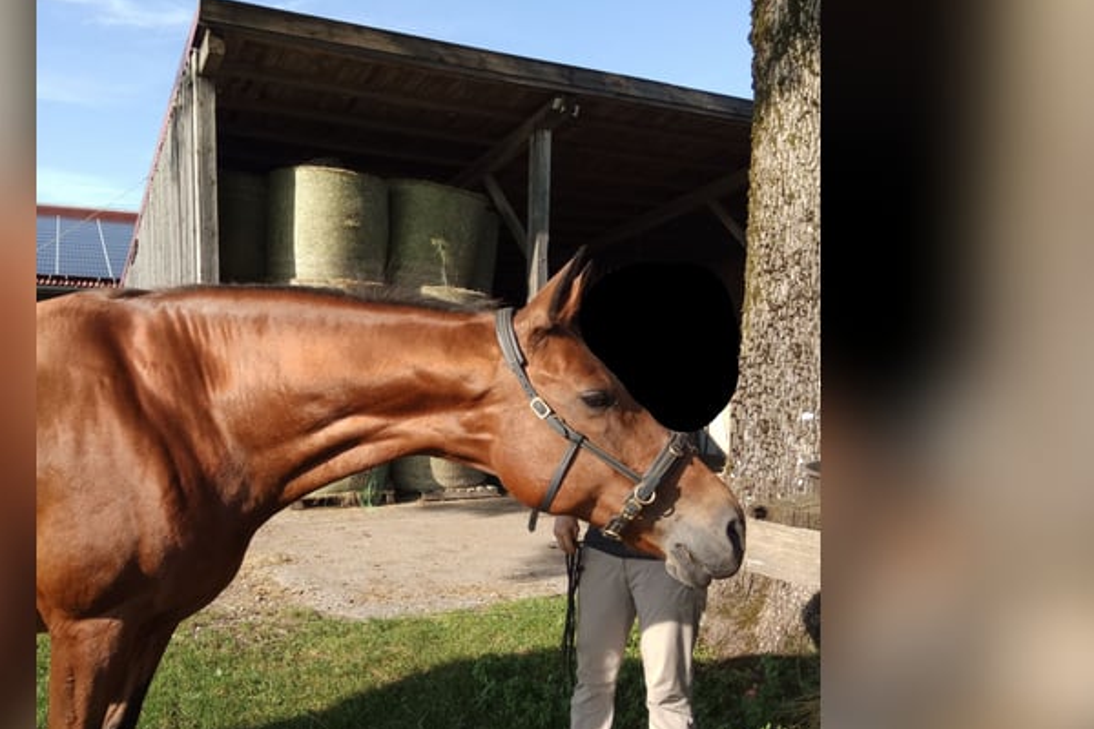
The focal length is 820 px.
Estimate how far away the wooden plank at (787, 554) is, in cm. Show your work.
Endpoints: (745, 554), (820, 554)
Actual size ~ 29.6 cm
Size in pixels = 820 - 745 = 75 px
Depth = focal length * actual size / size in pixels = 820 * 29.6 / 75 = 323.6 cm
